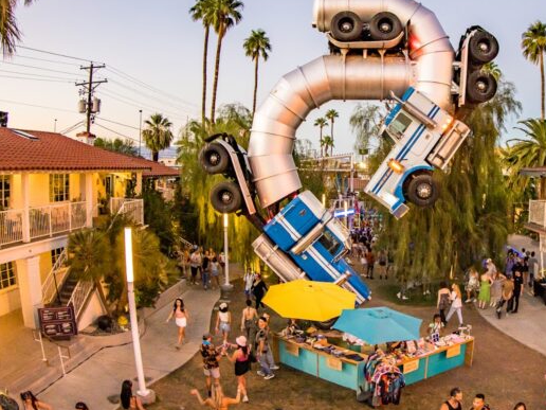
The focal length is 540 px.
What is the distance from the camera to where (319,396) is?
1298 centimetres

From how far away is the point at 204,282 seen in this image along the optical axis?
920 inches

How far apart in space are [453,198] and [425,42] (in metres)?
7.63

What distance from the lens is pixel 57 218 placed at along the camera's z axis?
1867 centimetres

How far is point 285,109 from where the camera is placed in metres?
15.4

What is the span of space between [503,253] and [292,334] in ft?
37.1

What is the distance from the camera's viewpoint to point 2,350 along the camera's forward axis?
54.3 feet

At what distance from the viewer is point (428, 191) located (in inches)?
578

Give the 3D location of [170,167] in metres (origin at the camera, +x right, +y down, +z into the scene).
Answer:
(-6.04, -2.36, 34.41)

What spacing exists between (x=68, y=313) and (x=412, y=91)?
10692 millimetres

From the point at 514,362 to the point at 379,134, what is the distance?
33.1 ft

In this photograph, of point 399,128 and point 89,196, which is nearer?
point 399,128

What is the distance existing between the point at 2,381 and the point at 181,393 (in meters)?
4.26

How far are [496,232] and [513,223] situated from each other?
632 centimetres

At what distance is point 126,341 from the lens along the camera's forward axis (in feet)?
55.0

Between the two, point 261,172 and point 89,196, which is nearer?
point 261,172

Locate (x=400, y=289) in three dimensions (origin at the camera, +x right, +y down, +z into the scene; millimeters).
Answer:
(5293, 3450, 21936)

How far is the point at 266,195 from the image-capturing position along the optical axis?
1611 centimetres

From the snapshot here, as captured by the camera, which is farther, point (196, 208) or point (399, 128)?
point (196, 208)

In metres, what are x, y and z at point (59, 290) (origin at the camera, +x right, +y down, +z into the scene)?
(-6.54, 2.62, 18.51)

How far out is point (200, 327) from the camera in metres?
18.3

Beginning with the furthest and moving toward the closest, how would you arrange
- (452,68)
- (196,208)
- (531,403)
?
(196,208) → (452,68) → (531,403)

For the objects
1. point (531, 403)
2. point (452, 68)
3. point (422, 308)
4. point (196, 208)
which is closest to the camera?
point (531, 403)
